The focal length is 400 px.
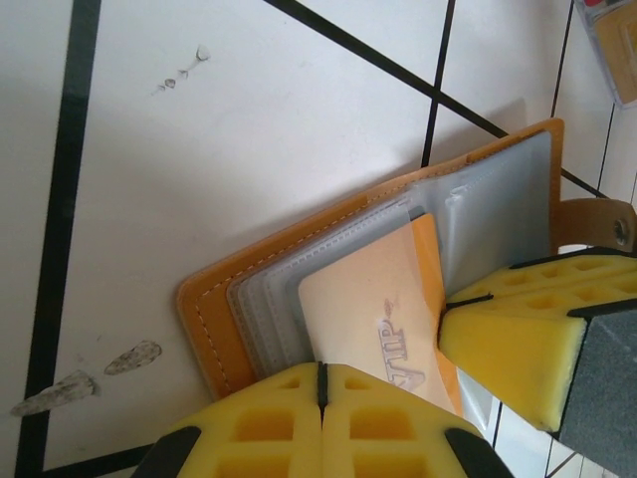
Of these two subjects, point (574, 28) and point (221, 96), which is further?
point (574, 28)

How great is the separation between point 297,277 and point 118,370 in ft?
0.13

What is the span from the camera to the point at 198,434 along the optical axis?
61mm

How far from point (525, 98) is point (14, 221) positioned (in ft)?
0.61

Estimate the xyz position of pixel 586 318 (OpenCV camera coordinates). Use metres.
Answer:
(0.067, 0.019, 0.097)

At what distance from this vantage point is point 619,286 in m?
0.11

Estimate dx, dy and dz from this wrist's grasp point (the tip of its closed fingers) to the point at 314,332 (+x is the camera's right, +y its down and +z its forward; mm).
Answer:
(-2, -12, 2)

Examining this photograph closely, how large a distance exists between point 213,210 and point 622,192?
1.116ft

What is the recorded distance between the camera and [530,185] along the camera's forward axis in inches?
5.94

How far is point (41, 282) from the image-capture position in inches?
2.55

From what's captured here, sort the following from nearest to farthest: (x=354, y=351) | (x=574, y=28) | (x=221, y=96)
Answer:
(x=221, y=96)
(x=354, y=351)
(x=574, y=28)

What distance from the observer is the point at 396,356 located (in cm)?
11.6

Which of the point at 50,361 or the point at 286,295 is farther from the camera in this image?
the point at 286,295

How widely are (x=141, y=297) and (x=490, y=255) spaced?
119 millimetres

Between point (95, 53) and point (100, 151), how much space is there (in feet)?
0.05

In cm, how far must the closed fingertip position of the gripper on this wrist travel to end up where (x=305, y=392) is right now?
1.9

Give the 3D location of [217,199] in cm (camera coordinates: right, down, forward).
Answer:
(-2.1, -0.9, 8.3)

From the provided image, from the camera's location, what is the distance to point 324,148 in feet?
0.33

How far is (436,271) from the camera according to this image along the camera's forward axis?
0.12 m

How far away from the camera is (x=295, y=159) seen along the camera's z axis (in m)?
0.10

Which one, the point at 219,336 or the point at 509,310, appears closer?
the point at 219,336

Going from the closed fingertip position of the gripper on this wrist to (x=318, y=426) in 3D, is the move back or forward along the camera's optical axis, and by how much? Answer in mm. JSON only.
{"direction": "back", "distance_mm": 30}

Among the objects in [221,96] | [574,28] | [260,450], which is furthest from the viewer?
[574,28]

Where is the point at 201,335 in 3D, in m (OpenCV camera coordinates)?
(-0.024, 0.020, 0.082)

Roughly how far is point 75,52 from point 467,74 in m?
0.12

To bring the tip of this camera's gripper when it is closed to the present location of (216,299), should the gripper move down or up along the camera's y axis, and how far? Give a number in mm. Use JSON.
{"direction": "up", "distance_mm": 22}

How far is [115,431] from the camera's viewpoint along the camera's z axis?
0.249 ft
